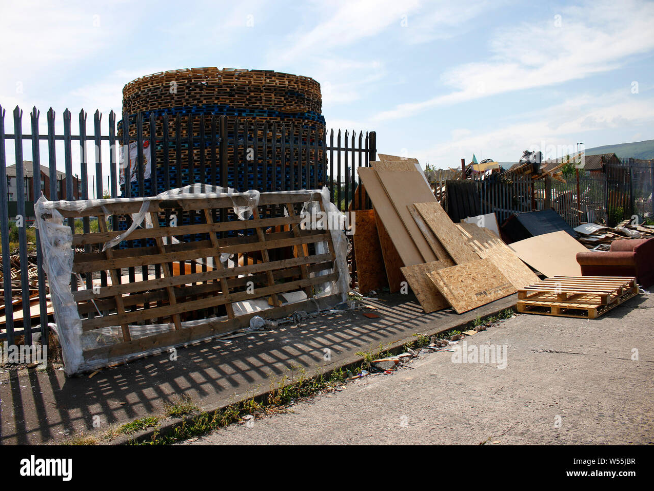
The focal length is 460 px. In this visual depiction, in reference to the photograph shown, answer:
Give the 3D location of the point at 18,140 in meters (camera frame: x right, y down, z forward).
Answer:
(-3.67, -1.25, 5.47)

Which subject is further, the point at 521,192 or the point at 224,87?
the point at 521,192

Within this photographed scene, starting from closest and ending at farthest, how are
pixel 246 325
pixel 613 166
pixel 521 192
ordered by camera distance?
pixel 246 325
pixel 521 192
pixel 613 166

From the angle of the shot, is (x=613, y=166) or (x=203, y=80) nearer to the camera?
(x=203, y=80)

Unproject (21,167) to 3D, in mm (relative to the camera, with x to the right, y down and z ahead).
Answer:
(-3703, -941, 5565)

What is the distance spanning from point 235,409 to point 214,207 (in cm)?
311

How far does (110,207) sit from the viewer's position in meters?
5.42

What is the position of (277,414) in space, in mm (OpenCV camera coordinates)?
(-438, 1486, 4036)

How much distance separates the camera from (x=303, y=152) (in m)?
8.91

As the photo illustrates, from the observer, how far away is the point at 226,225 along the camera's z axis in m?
6.39

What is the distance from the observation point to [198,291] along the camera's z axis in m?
6.20

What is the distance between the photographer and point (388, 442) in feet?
11.1

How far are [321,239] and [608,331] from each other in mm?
4351

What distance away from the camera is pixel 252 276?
677cm

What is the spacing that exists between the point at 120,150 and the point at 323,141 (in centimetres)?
363

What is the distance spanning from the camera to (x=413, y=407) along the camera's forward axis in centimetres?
403

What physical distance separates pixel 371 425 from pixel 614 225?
18961 mm

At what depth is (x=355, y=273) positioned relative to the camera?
9171mm

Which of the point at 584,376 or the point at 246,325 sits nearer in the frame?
the point at 584,376

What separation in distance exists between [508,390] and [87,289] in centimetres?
457

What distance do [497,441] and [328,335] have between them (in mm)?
3047

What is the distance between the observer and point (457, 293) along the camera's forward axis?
7520 mm

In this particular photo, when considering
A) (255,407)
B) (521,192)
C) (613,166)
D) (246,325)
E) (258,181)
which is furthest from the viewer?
(613,166)
